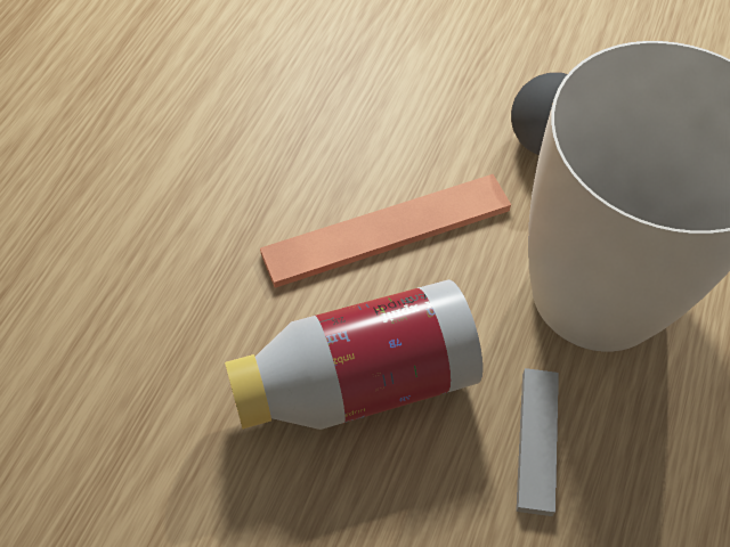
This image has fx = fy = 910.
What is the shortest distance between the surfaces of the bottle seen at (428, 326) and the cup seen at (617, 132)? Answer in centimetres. 4
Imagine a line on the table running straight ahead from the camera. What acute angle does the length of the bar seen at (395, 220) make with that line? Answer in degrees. 66
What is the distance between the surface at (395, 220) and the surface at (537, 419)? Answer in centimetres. 13
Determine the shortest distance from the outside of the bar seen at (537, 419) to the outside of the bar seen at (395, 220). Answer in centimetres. 9
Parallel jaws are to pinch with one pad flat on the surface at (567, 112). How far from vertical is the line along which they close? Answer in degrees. 88
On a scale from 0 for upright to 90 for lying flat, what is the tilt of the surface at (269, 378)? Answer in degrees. 59
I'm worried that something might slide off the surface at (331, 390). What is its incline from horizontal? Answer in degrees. 46
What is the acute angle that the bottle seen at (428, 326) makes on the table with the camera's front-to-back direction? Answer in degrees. 70
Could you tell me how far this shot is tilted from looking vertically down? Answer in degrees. 31
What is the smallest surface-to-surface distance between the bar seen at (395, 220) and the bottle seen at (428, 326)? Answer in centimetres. 4
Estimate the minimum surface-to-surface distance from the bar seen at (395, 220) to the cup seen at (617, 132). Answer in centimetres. 3
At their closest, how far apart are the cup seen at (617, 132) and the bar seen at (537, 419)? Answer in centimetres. 2
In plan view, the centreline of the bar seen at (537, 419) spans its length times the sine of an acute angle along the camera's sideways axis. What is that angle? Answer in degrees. 6
